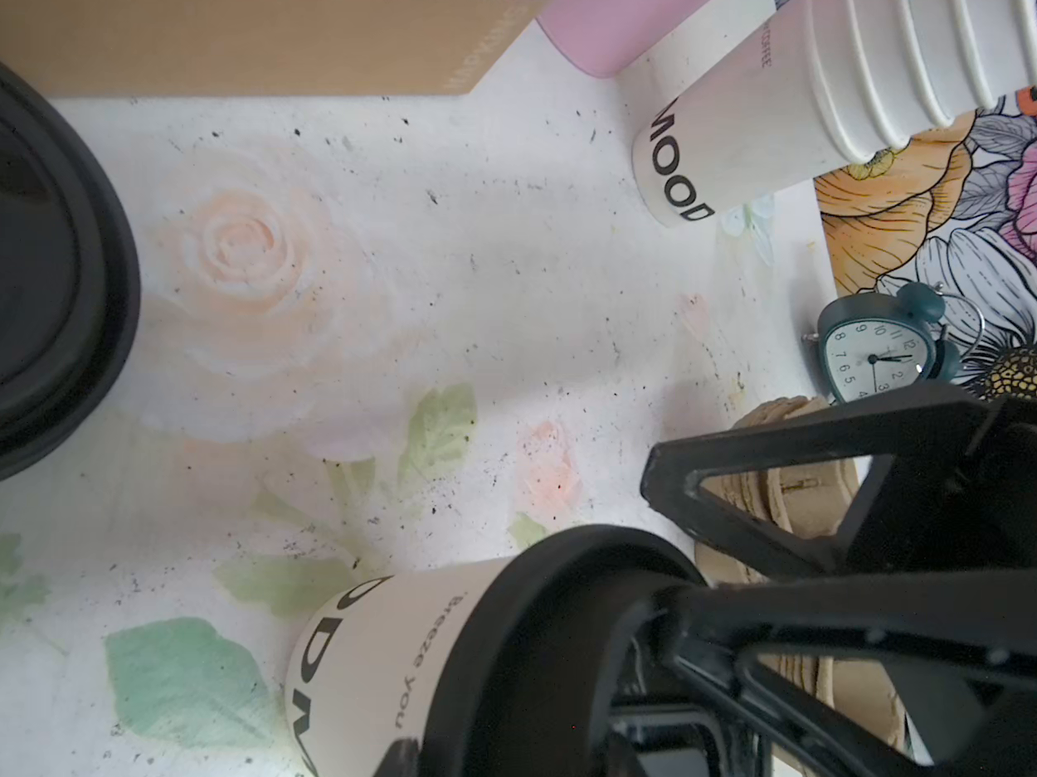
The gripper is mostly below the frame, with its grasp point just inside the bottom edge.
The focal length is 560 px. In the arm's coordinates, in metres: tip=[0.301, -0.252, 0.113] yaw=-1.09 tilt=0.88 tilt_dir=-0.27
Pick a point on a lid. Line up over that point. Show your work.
Lid: at (509, 707)
Going straight down, the gripper lands at: (512, 772)
Offset right in the picture ≈ -0.001 m
Offset up in the picture ≈ 0.009 m
Picture right, in the arm's axes = (cos(yaw), sin(yaw)) = (cos(-1.09), sin(-1.09)) = (0.462, -0.887)
Picture up, in the arm's axes = (-sin(yaw), cos(yaw)) = (0.887, 0.462)
Move = offset right × picture right + offset up × picture up = -0.001 × (0.462, -0.887) + 0.009 × (0.887, 0.462) = (0.008, 0.005) m
Target = tip + move = (0.301, -0.252) + (0.008, 0.005) = (0.309, -0.247) m
Distance to move = √(0.008² + 0.005²) = 0.009 m
Lined up before moving (within 0.02 m)? 0.009 < 0.02, so yes
